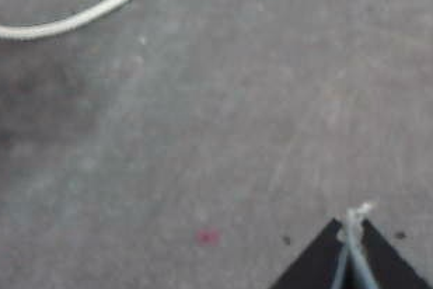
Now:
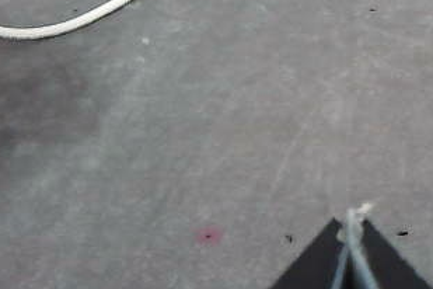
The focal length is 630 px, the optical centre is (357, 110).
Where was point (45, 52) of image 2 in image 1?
[42, 52]
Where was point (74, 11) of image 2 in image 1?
[71, 11]
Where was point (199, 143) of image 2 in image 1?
[197, 144]
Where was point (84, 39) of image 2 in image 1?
[81, 39]
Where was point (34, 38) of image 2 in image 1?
[31, 38]
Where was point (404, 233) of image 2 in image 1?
[401, 235]
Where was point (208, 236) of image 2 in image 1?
[205, 238]
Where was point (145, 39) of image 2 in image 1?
[142, 40]
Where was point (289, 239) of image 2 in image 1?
[287, 241]
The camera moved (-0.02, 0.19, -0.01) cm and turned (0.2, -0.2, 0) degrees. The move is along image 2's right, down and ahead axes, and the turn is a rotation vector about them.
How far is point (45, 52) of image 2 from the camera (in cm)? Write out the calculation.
In image 1: (42, 52)
Lens distortion: small
Without the rotation = (42, 52) rotated by (-0.2, 0.2, 0) degrees = (45, 54)
Disparity in y = 54 - 52 = 2 px, too small to triangulate
Depth ≈ 42.5 cm
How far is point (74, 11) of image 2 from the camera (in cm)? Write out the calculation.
In image 1: (71, 11)
Lens distortion: small
Without the rotation = (71, 11) rotated by (-0.2, 0.2, 0) degrees = (74, 13)
Disparity in y = 13 - 11 = 2 px, too small to triangulate
Depth ≈ 47.5 cm
